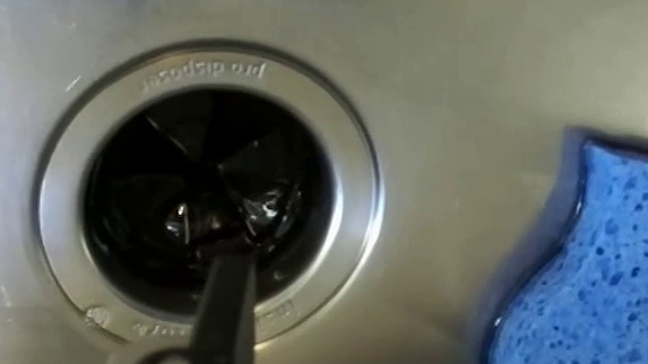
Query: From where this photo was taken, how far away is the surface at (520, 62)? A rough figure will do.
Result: Roughly 29 centimeters.
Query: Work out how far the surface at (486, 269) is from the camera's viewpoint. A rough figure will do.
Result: Roughly 32 centimeters.
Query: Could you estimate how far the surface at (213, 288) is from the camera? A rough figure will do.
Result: Roughly 14 centimeters.
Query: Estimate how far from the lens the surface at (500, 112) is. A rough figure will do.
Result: Roughly 30 centimeters.
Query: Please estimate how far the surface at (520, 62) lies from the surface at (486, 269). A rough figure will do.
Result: Roughly 8 centimeters.
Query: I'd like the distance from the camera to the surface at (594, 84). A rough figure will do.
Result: Roughly 30 centimeters.
